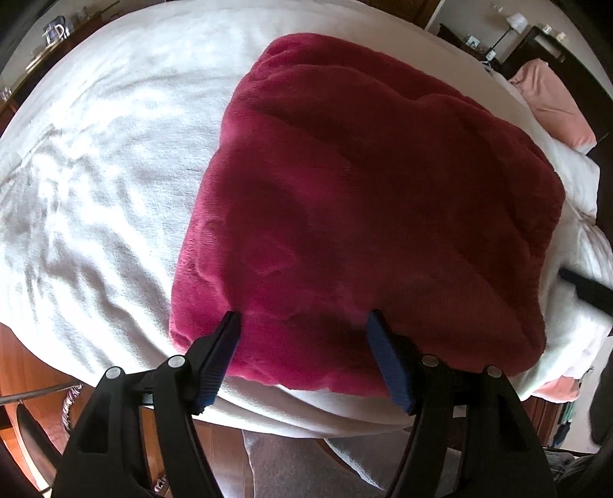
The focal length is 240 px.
* **the spot at (400, 70) range from camera (centimetres):** 13.3
* **less depth (the spot at (273, 452) vs the white bed cover at (107, 172)):** white bed cover at (107, 172)
* **the dark red fleece pants at (364, 199) z-depth (centimetres):** 11.1
